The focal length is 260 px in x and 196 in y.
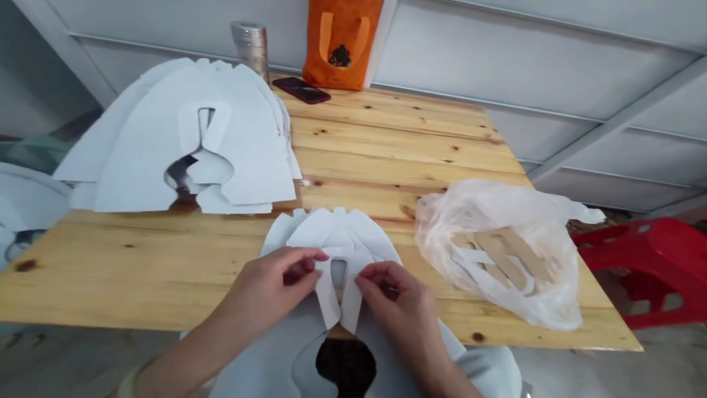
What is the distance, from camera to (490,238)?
439mm

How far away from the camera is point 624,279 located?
123.7 centimetres

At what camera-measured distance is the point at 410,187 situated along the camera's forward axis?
1.602ft

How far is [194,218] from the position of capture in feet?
1.253

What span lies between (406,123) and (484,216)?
36.2cm

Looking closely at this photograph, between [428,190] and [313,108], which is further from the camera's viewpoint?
[313,108]

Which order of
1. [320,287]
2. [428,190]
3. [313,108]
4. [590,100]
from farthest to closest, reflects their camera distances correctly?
[590,100] > [313,108] > [428,190] > [320,287]

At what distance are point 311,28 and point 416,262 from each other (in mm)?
663

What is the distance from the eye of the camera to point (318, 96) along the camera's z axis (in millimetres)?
644

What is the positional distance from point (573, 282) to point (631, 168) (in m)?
1.225

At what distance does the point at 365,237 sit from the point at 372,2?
2.009ft

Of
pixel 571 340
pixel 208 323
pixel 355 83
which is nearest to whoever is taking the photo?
pixel 208 323

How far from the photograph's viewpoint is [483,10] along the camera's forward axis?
21.88 inches

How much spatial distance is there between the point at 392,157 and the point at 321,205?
0.213 m

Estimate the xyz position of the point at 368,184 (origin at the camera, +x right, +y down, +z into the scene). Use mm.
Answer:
(29, -38, 475)

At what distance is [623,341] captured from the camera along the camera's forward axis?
1.230 ft

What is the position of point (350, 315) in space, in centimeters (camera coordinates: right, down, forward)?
(-0.4, 16.7, 31.0)

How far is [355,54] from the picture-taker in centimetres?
53.0

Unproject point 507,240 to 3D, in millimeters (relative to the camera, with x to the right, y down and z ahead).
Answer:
(250, 86, 432)

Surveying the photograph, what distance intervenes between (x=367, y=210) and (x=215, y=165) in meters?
0.244

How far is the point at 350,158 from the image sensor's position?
51.0 cm

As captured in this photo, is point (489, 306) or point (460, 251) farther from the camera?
point (460, 251)

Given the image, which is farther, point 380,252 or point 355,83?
point 355,83
